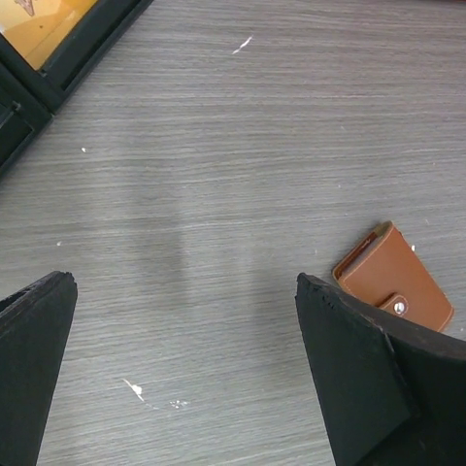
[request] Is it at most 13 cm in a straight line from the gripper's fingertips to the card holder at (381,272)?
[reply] no
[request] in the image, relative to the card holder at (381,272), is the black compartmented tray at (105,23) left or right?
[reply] left
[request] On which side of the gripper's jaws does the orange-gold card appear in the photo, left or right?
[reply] left
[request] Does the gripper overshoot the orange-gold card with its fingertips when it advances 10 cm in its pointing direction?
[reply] no
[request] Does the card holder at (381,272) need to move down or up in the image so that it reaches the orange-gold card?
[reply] up
